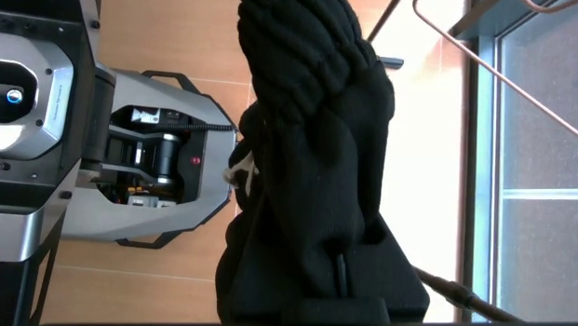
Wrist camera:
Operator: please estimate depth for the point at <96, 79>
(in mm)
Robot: approx. 434 millimetres
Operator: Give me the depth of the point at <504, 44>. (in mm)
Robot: approx. 1296 millimetres
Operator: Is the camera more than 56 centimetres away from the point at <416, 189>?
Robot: yes
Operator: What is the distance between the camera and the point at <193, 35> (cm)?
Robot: approx. 126.6 centimetres
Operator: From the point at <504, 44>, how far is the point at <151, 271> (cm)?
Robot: approx. 175.4 centimetres
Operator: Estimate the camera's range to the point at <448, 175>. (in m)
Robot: approx. 1.255 metres
